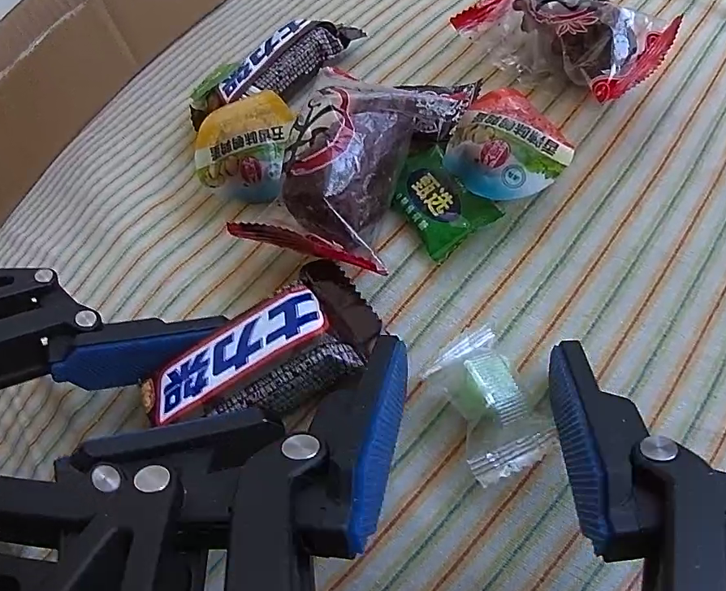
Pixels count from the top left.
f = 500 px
- What is the depth value of the small green candy at (490, 384)?
- 11.4 cm.
- Depth reading at the open cardboard box at (88, 30)?
- 21.4 cm.
- Is the point at (96, 387) further back in the scene than the point at (598, 480)? Answer yes or no.
- Yes.
